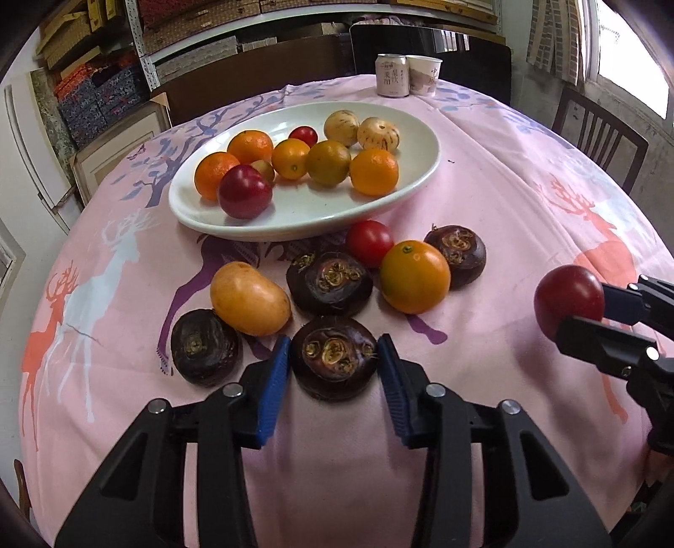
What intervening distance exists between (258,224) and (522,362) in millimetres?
195

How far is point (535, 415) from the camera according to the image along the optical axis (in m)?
0.087

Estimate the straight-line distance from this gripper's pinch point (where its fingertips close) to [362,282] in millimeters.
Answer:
36

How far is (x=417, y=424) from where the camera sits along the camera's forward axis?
6.6cm

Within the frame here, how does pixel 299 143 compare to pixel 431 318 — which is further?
pixel 299 143

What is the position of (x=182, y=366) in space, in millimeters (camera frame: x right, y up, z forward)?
(-78, -46, 113)

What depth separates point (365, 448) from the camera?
9.7cm

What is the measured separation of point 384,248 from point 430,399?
0.304 feet

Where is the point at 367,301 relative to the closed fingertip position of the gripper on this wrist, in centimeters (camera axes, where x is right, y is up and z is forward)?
(1.8, 2.2, 0.5)

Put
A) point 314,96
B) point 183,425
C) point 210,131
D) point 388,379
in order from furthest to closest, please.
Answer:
point 314,96 > point 210,131 > point 388,379 > point 183,425

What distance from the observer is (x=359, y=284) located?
13.3cm

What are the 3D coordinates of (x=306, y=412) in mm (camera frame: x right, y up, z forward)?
(-13, -64, 111)

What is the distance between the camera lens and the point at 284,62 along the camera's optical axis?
32.65 inches

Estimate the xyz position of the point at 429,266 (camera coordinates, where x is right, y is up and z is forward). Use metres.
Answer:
(0.046, 0.005, 0.118)

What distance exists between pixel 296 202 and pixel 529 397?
0.671ft

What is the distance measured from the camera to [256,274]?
12.4cm

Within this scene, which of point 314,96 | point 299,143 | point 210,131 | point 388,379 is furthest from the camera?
point 314,96

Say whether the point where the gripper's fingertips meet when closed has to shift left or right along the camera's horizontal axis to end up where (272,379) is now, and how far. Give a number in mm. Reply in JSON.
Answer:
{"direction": "left", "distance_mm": 22}

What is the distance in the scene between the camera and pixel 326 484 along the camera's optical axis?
0.288 ft

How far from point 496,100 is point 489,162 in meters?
0.312

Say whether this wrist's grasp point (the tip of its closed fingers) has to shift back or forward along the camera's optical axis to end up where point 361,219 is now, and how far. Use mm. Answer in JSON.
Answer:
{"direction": "forward", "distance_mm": 20}

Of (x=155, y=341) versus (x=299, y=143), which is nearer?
(x=155, y=341)

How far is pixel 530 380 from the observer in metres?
0.100

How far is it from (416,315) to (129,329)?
19.9 cm

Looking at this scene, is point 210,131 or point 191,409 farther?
point 210,131

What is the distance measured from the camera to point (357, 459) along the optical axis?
0.309 ft

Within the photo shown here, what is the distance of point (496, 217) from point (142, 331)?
0.284m
